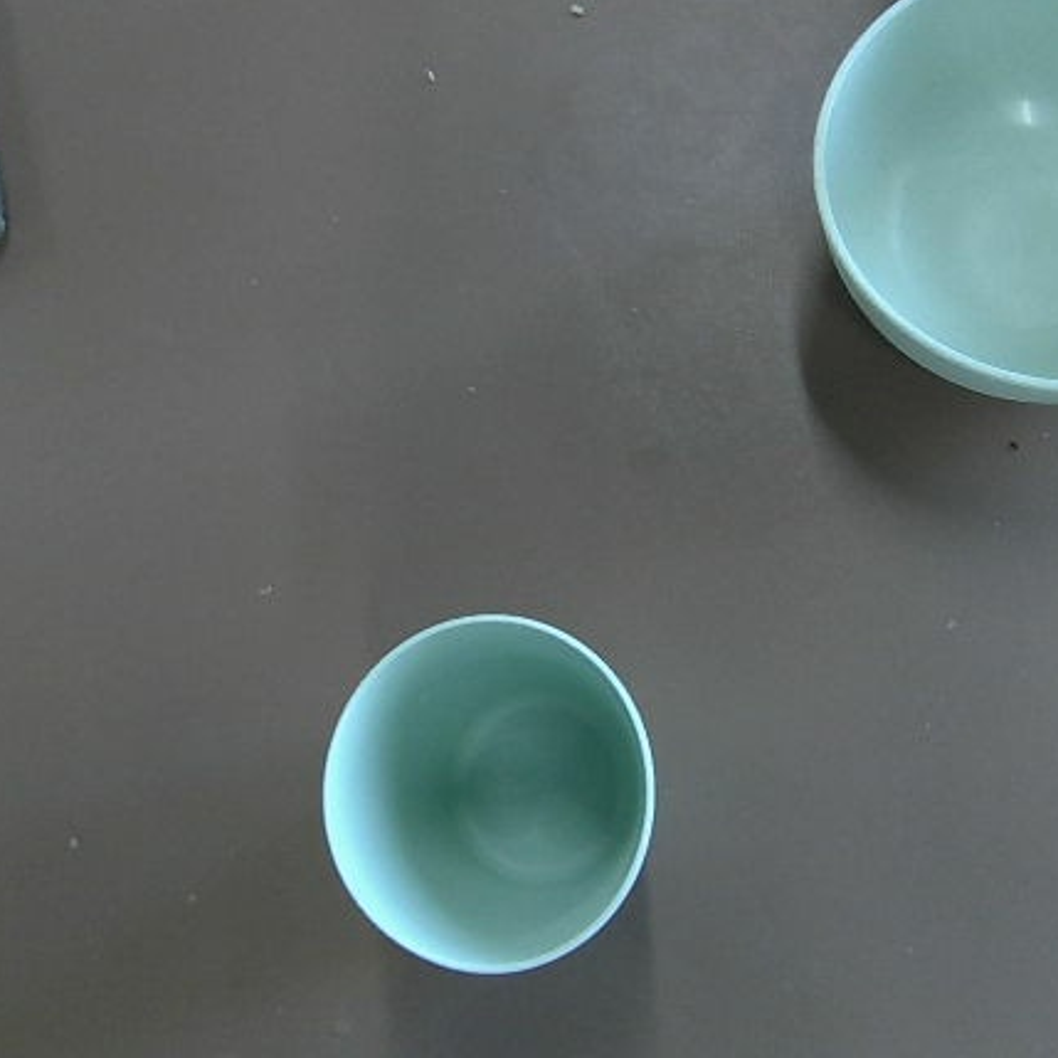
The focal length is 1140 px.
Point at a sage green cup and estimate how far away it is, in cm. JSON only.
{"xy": [487, 763], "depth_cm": 33.8}
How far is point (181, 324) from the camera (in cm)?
39.0
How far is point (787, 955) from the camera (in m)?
0.315
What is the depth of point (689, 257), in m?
0.374
